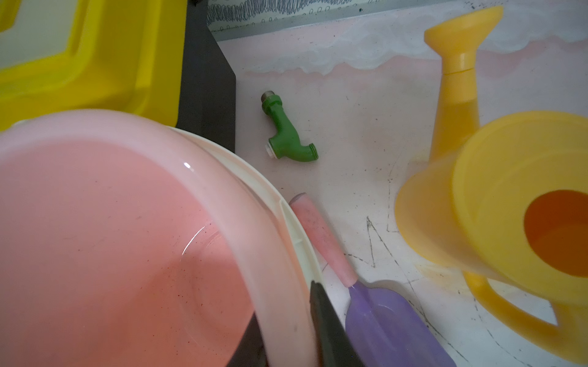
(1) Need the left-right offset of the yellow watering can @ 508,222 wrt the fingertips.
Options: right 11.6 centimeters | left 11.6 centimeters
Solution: right 11.6 centimeters
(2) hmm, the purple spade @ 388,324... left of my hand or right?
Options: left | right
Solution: right
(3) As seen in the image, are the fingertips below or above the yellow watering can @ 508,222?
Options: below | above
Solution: below
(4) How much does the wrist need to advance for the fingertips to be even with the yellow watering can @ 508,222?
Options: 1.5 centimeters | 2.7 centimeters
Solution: 2.7 centimeters
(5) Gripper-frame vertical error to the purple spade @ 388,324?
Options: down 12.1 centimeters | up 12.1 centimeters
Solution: down 12.1 centimeters
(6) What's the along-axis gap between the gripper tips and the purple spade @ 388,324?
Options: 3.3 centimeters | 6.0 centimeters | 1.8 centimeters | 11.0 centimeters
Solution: 6.0 centimeters
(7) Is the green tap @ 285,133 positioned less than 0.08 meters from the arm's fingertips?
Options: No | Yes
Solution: No
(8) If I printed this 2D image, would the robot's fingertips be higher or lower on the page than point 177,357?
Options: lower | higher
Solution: higher
